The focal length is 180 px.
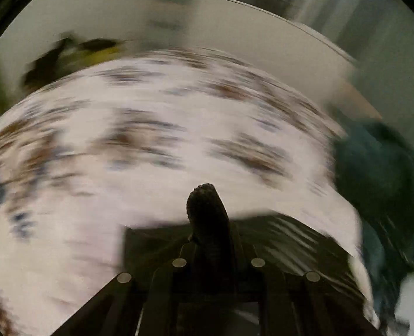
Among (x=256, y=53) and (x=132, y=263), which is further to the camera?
(x=256, y=53)

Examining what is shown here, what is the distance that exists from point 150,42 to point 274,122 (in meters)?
1.702

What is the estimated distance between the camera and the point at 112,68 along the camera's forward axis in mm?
564

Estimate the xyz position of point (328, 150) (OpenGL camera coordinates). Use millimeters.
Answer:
(519, 89, -644)

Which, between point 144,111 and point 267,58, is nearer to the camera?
point 144,111

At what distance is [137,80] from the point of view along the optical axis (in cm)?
53.9

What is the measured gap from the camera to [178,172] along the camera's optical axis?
36.1 centimetres

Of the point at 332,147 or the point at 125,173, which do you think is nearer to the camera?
the point at 125,173

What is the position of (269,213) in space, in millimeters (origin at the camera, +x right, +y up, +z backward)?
(138, -100, -369)

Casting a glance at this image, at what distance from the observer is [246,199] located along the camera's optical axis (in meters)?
0.378

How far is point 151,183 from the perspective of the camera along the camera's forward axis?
1.063 feet

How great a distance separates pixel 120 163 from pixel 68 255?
0.652 feet

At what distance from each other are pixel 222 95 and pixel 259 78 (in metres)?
0.436

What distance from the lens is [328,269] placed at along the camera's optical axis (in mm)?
297

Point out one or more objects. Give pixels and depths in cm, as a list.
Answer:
- floral bedsheet (127, 142): 36.3 cm
- pale wall (274, 40): 108.4 cm

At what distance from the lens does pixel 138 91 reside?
1.636ft

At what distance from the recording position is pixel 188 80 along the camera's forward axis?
0.639 m

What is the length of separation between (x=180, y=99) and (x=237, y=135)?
0.685 ft
